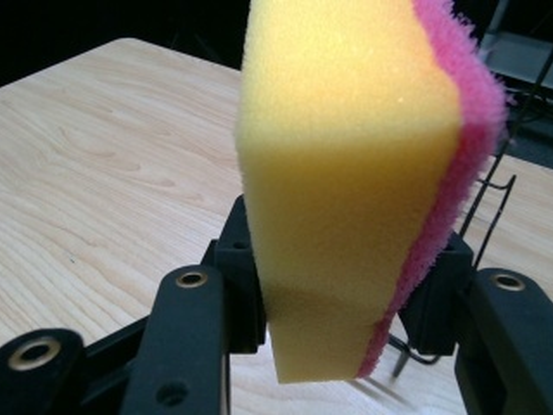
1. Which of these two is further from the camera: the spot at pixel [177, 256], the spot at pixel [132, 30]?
the spot at pixel [132, 30]
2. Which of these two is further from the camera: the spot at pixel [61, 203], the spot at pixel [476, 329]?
the spot at pixel [61, 203]
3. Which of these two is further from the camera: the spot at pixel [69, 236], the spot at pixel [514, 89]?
the spot at pixel [514, 89]
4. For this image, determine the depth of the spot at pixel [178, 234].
34.1 centimetres
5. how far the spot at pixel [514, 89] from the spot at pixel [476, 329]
207.1 centimetres
